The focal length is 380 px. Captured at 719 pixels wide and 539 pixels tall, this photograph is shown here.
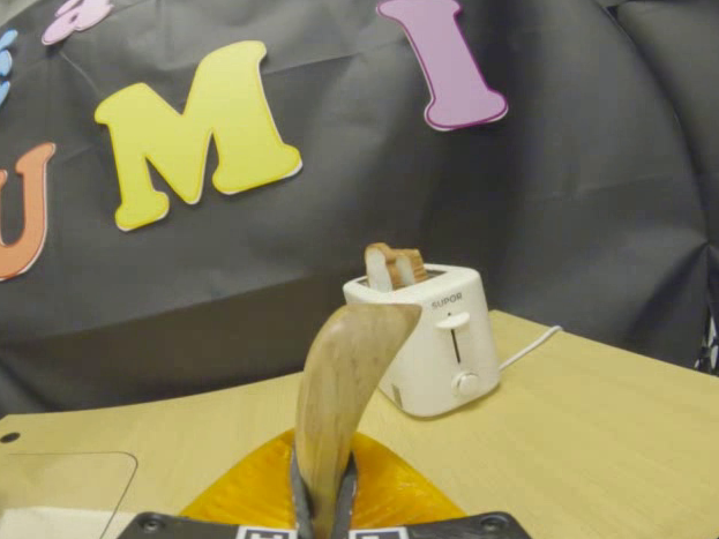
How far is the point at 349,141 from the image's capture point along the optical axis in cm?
54.4

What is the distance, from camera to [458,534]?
0.062m

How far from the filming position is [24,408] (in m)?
0.581

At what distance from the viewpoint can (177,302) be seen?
563 mm

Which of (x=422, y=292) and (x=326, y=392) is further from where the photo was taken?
(x=422, y=292)

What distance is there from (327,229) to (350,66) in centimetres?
30.6

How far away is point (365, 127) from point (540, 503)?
567 millimetres

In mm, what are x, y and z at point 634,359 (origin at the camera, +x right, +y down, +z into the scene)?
(351, 118, 373)

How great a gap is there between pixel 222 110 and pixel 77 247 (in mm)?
382

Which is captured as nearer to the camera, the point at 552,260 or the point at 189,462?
the point at 189,462

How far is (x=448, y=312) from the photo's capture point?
379mm

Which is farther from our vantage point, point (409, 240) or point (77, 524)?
point (409, 240)

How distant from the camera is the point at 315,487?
89 mm

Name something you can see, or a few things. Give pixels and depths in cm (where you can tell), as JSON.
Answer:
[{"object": "clear container", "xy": [58, 504]}, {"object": "wooden spoon", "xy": [339, 388], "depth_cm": 9.4}, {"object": "white toaster", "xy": [433, 349], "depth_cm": 37.5}]

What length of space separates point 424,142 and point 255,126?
0.856 feet

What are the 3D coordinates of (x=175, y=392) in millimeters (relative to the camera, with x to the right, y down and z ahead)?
(-329, 253, 597)

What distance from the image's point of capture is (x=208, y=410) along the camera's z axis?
0.504 m

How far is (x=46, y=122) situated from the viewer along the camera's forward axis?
540 mm
